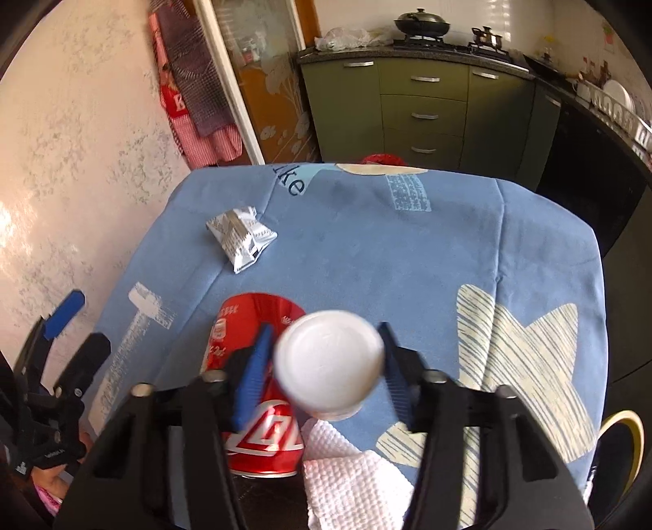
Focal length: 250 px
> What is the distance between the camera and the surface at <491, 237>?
Around 0.203 m.
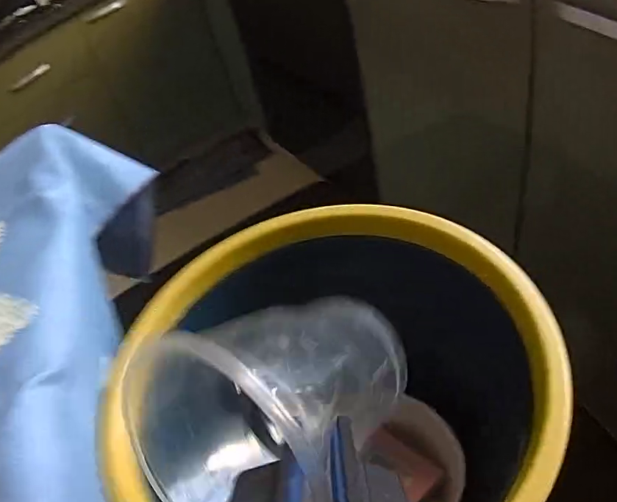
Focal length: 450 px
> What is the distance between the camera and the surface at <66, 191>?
Around 0.307 m.
